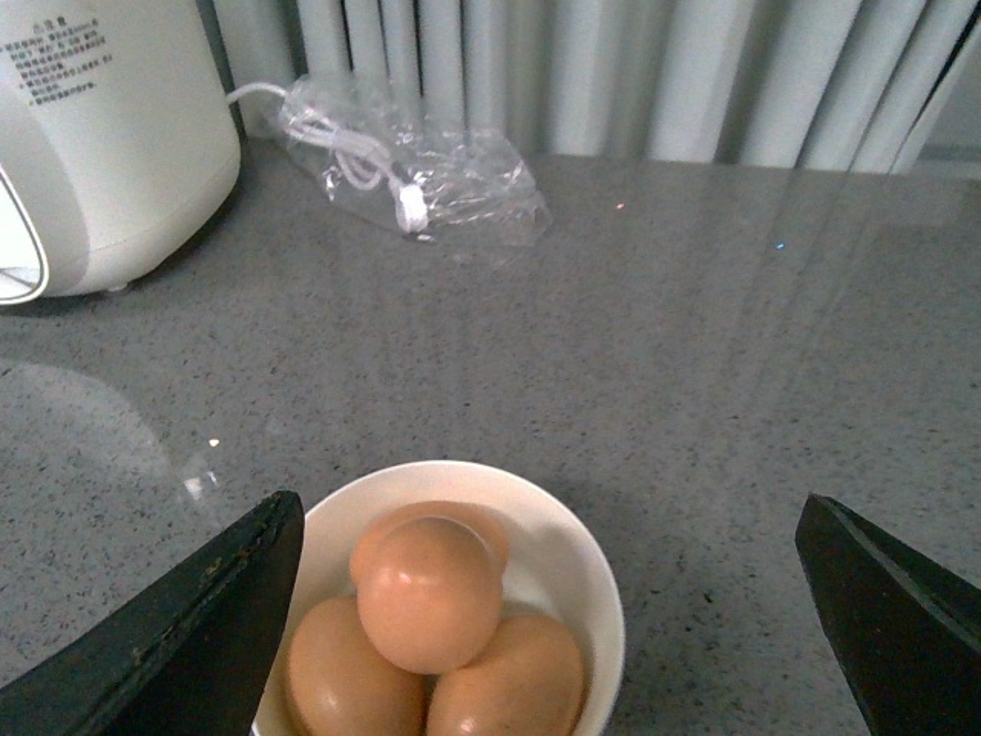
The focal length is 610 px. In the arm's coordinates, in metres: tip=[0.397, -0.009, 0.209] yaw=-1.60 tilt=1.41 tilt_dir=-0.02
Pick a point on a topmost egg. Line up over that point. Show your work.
Topmost egg: at (431, 589)
Going straight down, the gripper lands: below the picture
Error right in the picture ≈ -0.025 m
Error up in the picture ≈ 0.027 m
Picture right, in the arm's axes = (cos(yaw), sin(yaw)) = (cos(-1.60), sin(-1.60)) = (-0.029, -1.000)
Picture up, in the arm's axes = (-sin(yaw), cos(yaw)) = (1.000, -0.029)
Move = error right × picture right + error up × picture up = -0.025 × (-0.029, -1.000) + 0.027 × (1.000, -0.029) = (0.028, 0.024) m
Goal = tip + move = (0.397, -0.009) + (0.028, 0.024) = (0.425, 0.015) m
Distance to move = √(0.028² + 0.024²) = 0.037 m
Lined up to begin with (within 0.02 m)? 0.037 ≥ 0.02, so no
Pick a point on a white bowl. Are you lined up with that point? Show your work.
White bowl: at (606, 600)
Going straight down, the gripper lands: below the picture
Error right in the picture ≈ 0.028 m
Error up in the picture ≈ 0.043 m
Picture right, in the arm's axes = (cos(yaw), sin(yaw)) = (cos(-1.60), sin(-1.60)) = (-0.029, -1.000)
Picture up, in the arm's axes = (-sin(yaw), cos(yaw)) = (1.000, -0.029)
Move = error right × picture right + error up × picture up = 0.028 × (-0.029, -1.000) + 0.043 × (1.000, -0.029) = (0.042, -0.029) m
Goal = tip + move = (0.397, -0.009) + (0.042, -0.029) = (0.439, -0.038) m
Distance to move = √(0.042² + (-0.029)²) = 0.051 m
Lined up (within 0.02 m)? 0.051 ≥ 0.02, so no
